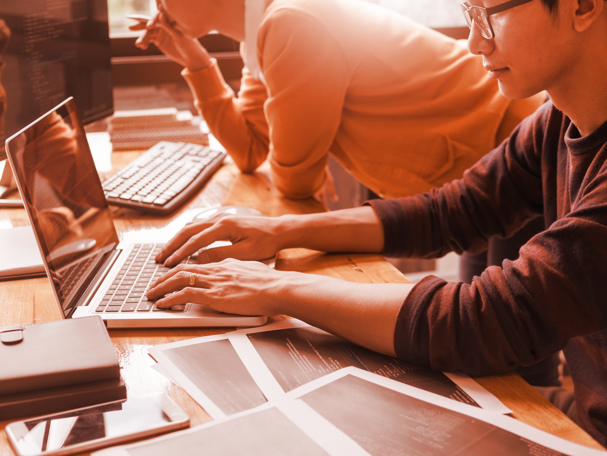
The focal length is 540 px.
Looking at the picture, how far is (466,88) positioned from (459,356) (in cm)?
84

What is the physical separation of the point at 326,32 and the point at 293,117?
193mm

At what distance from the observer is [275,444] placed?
51 centimetres

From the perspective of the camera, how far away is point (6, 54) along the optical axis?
102 cm

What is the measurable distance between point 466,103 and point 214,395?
0.99 m

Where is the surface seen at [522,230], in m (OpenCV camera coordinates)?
(0.54, 0.01, 1.31)

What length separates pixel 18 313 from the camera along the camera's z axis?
766mm

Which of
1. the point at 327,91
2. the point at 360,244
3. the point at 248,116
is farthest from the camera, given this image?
the point at 248,116

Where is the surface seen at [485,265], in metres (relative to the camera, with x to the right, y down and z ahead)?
(0.52, 0.11, 1.55)

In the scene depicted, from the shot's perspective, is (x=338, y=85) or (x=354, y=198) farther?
(x=354, y=198)

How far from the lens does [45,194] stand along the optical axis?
2.43 feet

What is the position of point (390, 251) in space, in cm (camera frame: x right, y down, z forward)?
(16, 4, 99)

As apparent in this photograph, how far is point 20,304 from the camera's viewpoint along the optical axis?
2.60 feet

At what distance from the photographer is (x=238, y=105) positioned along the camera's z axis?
153 centimetres

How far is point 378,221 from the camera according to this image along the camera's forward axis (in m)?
1.00

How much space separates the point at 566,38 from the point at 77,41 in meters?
1.08

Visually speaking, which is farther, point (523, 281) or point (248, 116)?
point (248, 116)

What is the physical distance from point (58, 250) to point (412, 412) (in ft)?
1.66

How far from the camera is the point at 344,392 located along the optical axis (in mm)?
588

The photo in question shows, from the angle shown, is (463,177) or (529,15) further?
(463,177)

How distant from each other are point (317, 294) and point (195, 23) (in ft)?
3.34

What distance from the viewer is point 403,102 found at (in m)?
1.30

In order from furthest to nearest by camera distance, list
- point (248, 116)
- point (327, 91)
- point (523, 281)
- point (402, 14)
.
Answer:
point (402, 14) → point (248, 116) → point (327, 91) → point (523, 281)
